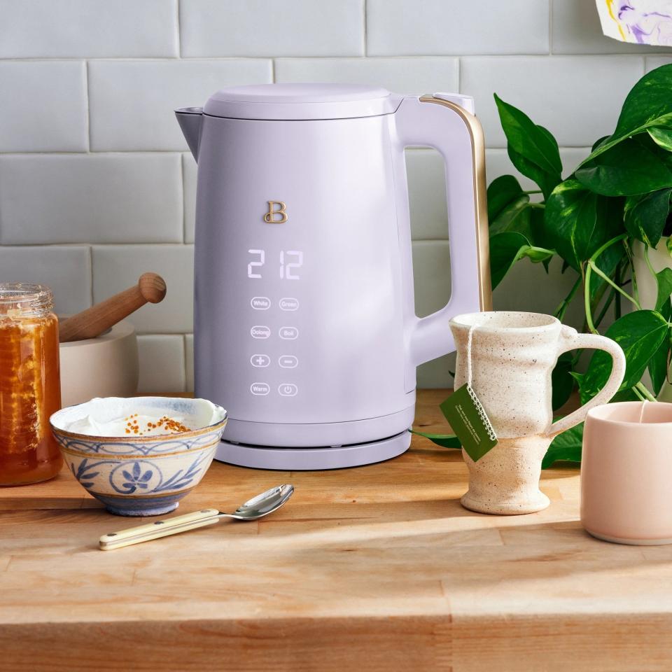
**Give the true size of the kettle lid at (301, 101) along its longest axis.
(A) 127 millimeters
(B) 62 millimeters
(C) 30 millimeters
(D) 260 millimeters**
(A) 127 millimeters

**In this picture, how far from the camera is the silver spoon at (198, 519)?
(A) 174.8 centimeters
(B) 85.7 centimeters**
(B) 85.7 centimeters

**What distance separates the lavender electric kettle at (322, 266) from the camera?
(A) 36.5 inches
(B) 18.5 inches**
(A) 36.5 inches

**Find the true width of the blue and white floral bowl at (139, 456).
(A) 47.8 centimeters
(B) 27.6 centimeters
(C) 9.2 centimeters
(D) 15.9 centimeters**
(C) 9.2 centimeters

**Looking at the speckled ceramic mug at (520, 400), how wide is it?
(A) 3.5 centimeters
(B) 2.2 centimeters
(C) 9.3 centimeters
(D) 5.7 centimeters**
(C) 9.3 centimeters

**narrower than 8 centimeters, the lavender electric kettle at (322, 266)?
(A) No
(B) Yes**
(A) No

